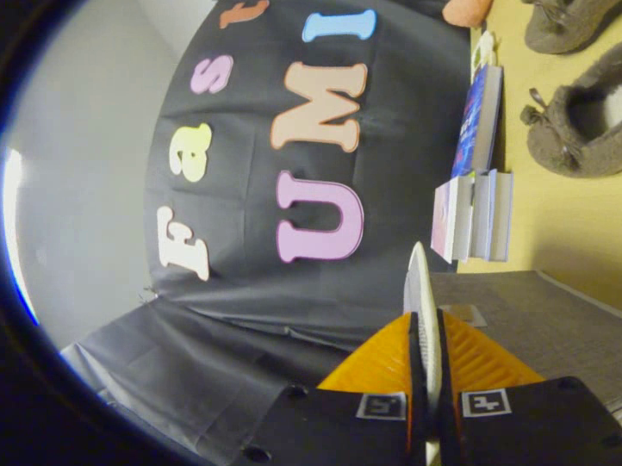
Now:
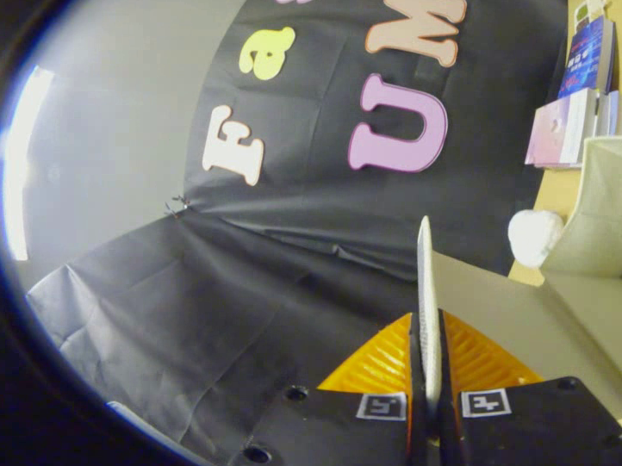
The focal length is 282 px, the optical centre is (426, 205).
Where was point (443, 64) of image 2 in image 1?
[346, 149]
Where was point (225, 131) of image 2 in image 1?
[171, 231]
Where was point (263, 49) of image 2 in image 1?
[187, 149]
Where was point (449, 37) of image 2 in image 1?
[350, 116]
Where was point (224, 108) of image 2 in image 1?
[166, 210]
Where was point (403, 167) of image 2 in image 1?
[330, 256]
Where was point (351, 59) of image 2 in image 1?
[263, 154]
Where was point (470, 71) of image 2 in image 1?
[376, 150]
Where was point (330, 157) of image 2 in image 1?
[263, 253]
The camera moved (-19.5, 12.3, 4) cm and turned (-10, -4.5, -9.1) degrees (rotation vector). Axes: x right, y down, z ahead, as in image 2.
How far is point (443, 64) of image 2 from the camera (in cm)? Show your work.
Match in image 1: (346, 149)
Lens distortion: too large to triangulate
Depth ≈ 78.5 cm
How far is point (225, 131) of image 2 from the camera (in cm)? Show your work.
Match in image 1: (171, 231)
Lens distortion: too large to triangulate
Depth ≈ 81.9 cm
